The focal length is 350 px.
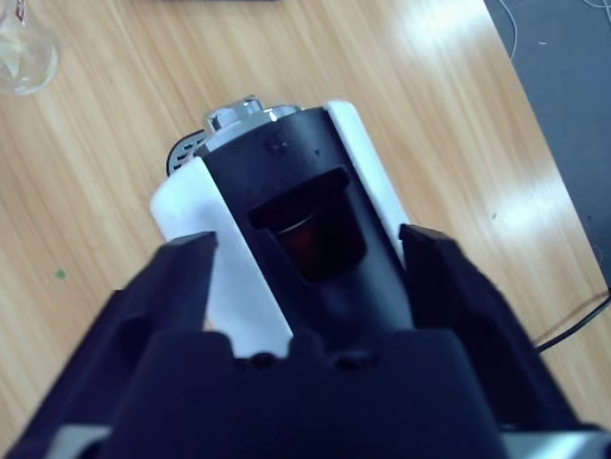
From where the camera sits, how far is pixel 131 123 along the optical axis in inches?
12.68

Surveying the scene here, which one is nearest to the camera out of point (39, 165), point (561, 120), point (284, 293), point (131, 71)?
point (284, 293)

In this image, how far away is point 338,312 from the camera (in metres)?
0.123

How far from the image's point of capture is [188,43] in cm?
34.0

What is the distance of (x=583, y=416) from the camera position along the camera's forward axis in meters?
0.402

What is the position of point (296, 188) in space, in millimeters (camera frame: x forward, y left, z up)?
(123, 3, 14)

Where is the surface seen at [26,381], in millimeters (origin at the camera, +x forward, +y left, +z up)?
(282, 230, -125)

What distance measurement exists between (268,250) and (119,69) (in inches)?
11.63

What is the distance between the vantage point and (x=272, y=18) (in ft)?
1.184

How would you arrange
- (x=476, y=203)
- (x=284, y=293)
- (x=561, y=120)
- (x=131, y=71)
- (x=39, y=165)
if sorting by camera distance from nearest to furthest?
(x=284, y=293)
(x=39, y=165)
(x=131, y=71)
(x=476, y=203)
(x=561, y=120)

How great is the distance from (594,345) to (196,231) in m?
0.505

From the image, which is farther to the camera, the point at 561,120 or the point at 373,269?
the point at 561,120

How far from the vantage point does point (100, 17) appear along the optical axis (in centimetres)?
32.4

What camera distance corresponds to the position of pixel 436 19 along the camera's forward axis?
1.325 feet

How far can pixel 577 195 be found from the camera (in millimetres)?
1361

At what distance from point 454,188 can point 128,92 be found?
0.338m

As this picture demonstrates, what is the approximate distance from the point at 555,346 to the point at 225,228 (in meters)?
0.448

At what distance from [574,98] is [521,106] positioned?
1.324m

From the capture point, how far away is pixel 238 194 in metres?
0.120

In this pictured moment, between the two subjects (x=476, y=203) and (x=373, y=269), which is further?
(x=476, y=203)

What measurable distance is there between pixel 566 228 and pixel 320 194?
0.426 m

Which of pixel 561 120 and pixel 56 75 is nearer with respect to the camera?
pixel 56 75

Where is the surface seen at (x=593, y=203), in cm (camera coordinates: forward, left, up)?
(138.0, -113.7, 10.1)
